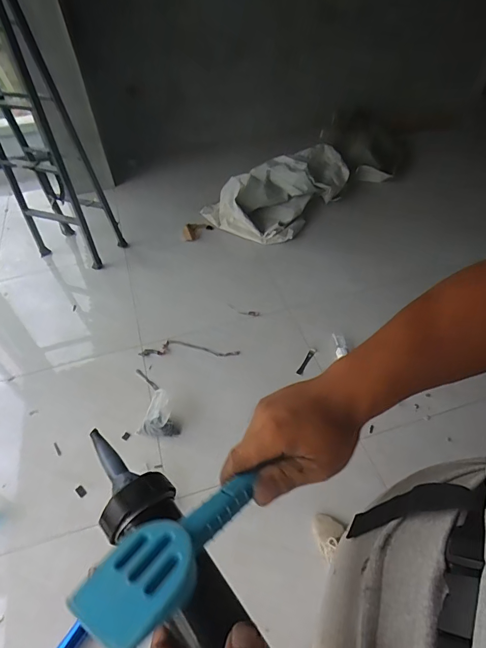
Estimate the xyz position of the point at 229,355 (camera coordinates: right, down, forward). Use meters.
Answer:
(-0.062, 0.145, 1.796)

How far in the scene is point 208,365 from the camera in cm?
176.5

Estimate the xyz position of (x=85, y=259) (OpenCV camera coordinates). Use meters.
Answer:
(-0.973, -0.400, 2.421)

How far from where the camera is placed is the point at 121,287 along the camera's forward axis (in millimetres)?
2058

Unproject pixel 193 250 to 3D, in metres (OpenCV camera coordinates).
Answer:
(-0.271, -0.406, 2.167)

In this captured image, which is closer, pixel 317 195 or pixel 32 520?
pixel 32 520

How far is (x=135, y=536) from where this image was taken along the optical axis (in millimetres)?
290

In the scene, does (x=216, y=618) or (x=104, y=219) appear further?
(x=104, y=219)

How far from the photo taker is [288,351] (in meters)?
1.838

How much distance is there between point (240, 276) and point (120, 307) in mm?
645

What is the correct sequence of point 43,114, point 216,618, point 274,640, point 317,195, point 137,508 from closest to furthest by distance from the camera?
point 216,618 → point 137,508 → point 274,640 → point 43,114 → point 317,195

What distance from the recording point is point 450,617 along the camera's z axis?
265 mm

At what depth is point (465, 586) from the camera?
0.271m

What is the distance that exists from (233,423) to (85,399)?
0.650 metres

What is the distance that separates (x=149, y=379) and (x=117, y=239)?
0.887m

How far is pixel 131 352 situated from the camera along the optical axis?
1.787 metres

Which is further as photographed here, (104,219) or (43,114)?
(104,219)

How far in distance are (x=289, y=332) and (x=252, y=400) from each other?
0.413 metres

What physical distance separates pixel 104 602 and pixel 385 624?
0.689ft

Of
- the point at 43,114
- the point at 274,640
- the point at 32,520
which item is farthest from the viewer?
the point at 43,114

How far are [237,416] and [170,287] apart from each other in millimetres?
809

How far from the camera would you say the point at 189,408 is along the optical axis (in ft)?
5.291

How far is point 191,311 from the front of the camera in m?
1.949
